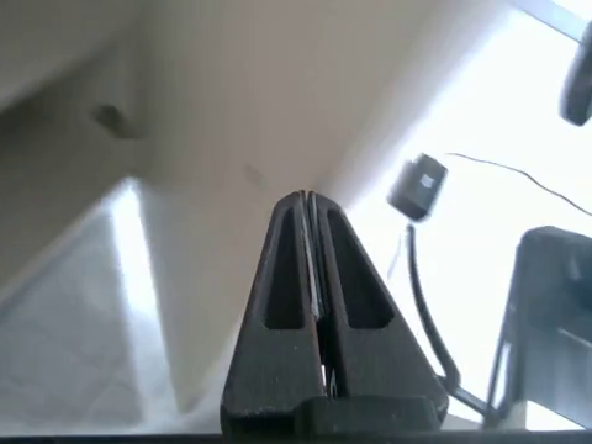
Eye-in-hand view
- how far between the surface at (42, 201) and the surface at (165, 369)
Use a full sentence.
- The surface at (42, 201) and the surface at (165, 369) are 33.0 centimetres apart.
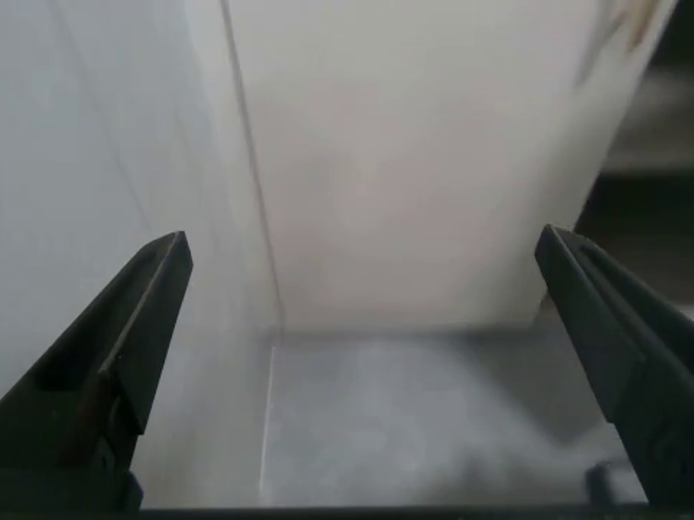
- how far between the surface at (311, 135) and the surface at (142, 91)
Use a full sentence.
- The surface at (311, 135) and the surface at (142, 91) are 18.2 centimetres apart.
